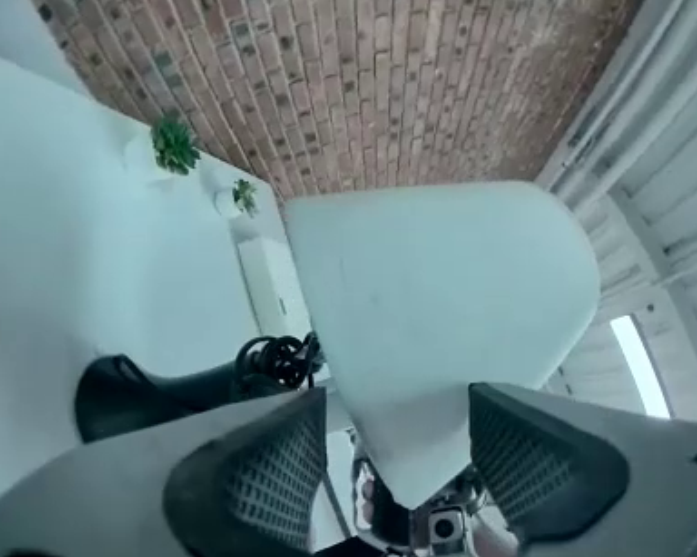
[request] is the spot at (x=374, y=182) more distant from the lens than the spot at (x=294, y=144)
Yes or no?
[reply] Yes
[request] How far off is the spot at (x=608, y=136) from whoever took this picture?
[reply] It's about 970 millimetres away.
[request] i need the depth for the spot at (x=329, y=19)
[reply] Approximately 601 millimetres.
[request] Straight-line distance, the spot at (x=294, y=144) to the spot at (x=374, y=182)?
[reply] I get 493 millimetres.
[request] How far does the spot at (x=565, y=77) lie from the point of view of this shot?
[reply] Close to 878 millimetres.
